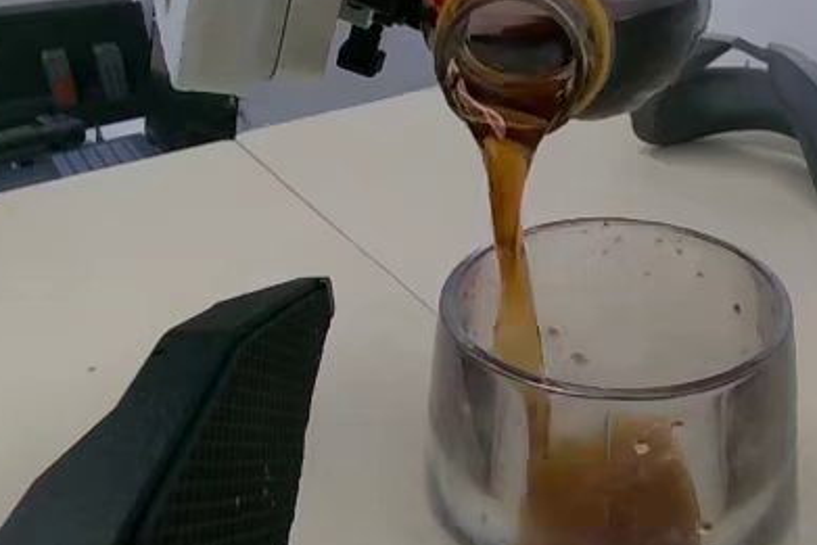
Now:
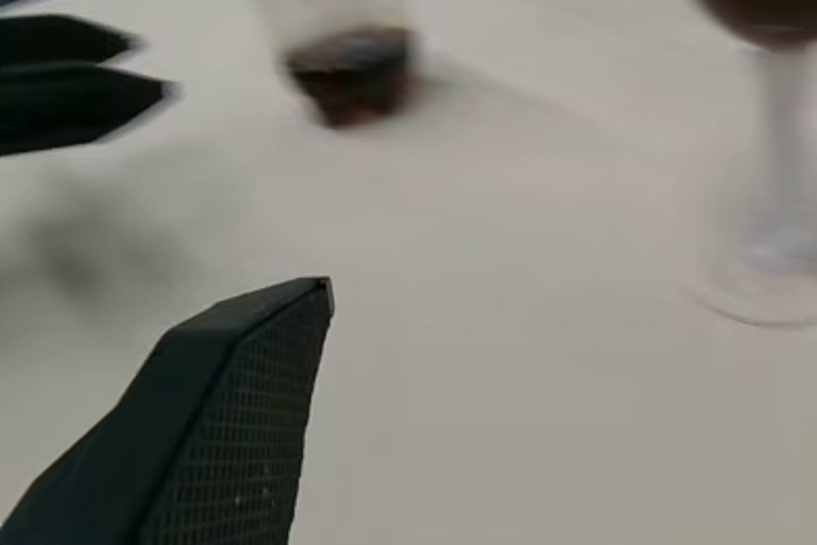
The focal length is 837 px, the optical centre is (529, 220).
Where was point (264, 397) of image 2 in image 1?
on the gripper
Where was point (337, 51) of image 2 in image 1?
hidden
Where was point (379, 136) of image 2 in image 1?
hidden
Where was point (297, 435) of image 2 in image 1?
on the gripper
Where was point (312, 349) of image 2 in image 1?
on the gripper
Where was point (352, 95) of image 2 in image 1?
hidden
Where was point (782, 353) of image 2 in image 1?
out of view
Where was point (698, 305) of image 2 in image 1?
out of view
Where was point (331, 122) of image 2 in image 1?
hidden
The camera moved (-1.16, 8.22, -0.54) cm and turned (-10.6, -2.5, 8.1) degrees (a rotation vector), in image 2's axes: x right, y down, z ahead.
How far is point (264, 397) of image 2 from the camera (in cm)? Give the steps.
Same point in image 1: it moves with the camera, so can't triangulate
Estimated depth ≈ 7.9 cm
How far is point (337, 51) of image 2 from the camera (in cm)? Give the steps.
Same point in image 1: hidden, so can't triangulate
Estimated depth ≈ 38.0 cm
